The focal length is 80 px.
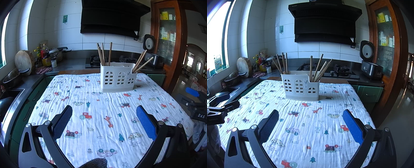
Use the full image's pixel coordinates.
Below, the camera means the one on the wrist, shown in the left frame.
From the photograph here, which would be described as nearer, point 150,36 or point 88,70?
point 88,70

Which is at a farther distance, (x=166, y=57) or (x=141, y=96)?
(x=166, y=57)

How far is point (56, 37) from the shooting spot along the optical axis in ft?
2.931

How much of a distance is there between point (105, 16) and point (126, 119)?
3.896 feet

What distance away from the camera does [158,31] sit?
91.6cm

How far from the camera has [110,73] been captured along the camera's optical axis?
0.367 meters

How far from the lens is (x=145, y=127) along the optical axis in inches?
3.04

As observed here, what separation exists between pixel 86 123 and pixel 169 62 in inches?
52.23

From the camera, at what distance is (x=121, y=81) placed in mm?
396

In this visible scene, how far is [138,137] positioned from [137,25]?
1370 millimetres

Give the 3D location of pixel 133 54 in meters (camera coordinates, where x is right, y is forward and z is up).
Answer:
(0.505, 1.243, 0.505)

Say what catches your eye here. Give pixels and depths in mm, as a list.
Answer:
- table (161, 98): 376 mm

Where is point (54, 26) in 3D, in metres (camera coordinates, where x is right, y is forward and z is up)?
(-0.758, 0.786, 0.865)

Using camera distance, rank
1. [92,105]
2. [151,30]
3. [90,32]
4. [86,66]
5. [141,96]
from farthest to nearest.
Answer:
[151,30]
[90,32]
[86,66]
[141,96]
[92,105]

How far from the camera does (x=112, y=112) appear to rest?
0.984ft

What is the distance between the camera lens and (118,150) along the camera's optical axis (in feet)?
0.549

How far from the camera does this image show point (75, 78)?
52.9 centimetres

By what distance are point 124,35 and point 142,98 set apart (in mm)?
1037
